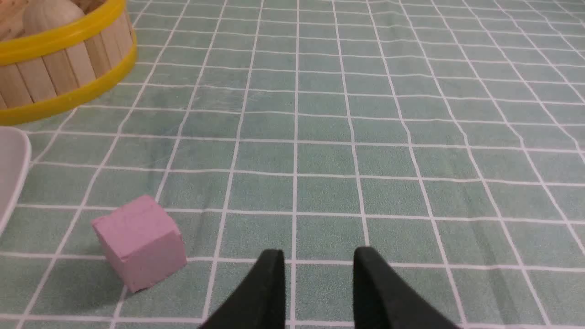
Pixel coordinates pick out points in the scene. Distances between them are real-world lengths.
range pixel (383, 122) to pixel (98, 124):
23 cm
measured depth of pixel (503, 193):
29 cm
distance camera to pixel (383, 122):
35 cm
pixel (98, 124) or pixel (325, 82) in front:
Pixel (98, 124)
